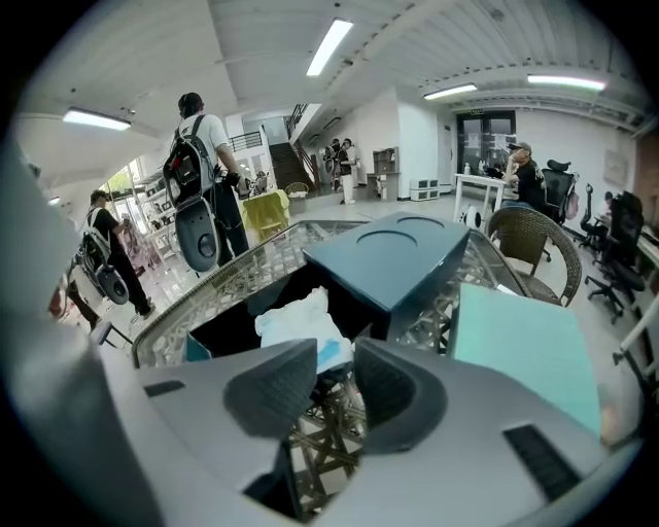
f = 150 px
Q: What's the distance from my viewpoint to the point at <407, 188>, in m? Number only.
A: 3.49
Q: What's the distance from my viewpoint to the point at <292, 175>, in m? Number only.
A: 5.79
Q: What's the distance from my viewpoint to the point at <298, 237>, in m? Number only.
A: 0.48
